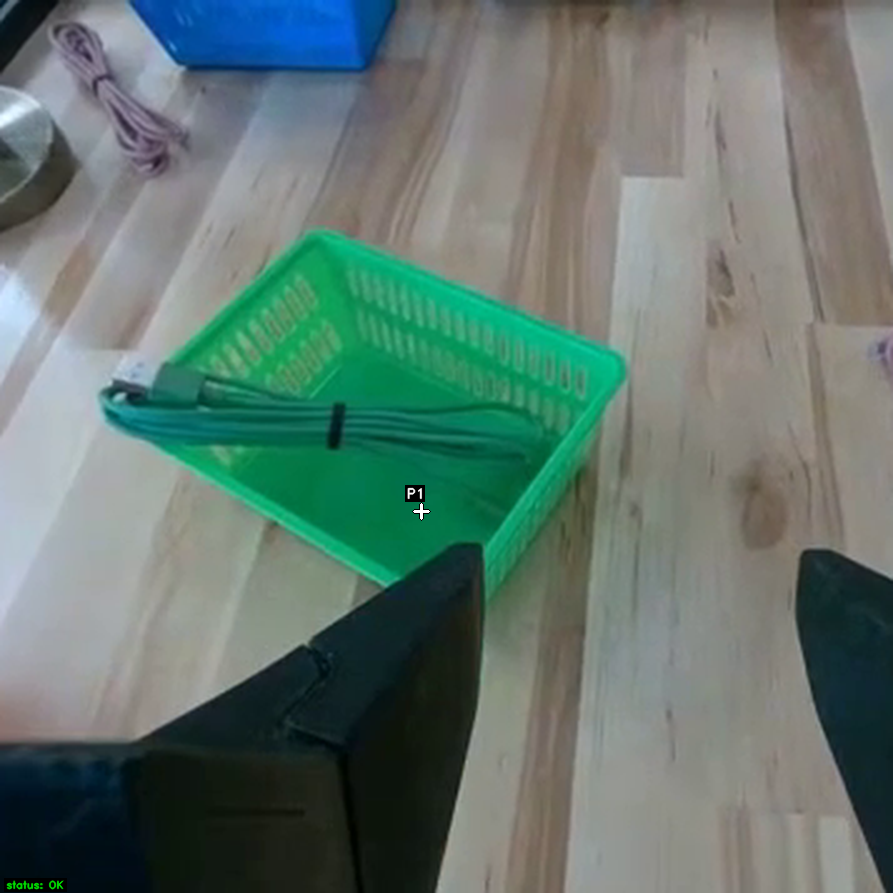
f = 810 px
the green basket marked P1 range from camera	32.2 centimetres.
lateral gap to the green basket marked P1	7.0 centimetres to the left.
